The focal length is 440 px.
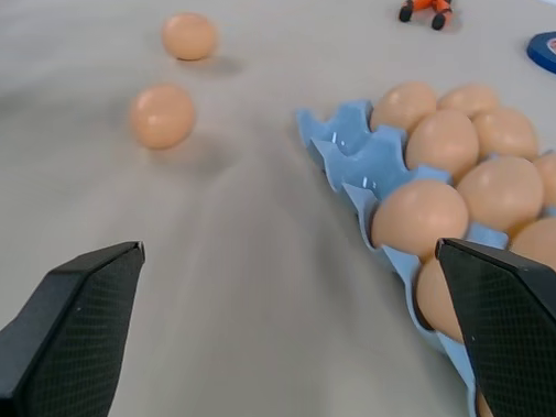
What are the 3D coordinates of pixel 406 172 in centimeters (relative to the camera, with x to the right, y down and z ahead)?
(7.6, -2.2, 25.7)

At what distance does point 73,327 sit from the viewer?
65 millimetres

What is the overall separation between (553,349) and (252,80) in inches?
13.80

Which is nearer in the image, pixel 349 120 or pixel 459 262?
pixel 459 262

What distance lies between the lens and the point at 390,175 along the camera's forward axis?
10.35 inches

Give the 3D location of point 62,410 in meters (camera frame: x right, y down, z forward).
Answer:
(-0.031, 0.029, 0.061)

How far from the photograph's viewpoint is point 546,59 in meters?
0.451

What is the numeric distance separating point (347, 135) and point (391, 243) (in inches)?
4.19

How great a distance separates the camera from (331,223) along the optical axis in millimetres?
260

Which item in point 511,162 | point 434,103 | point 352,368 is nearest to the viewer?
point 352,368

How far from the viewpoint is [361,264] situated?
238 millimetres

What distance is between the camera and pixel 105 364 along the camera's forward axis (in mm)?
76

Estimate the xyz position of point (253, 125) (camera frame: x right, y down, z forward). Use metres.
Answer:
(-0.018, -0.063, 0.329)

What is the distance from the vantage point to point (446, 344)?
0.563ft

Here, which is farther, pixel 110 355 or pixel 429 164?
pixel 429 164

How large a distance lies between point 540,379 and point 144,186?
9.65 inches

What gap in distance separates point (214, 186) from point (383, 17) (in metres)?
0.366

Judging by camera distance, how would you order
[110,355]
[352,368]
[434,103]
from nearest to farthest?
[110,355]
[352,368]
[434,103]

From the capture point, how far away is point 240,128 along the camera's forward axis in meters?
0.326

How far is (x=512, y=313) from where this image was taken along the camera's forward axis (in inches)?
2.86

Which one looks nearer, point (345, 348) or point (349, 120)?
point (345, 348)

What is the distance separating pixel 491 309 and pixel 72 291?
74 millimetres

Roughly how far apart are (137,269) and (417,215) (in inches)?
5.89
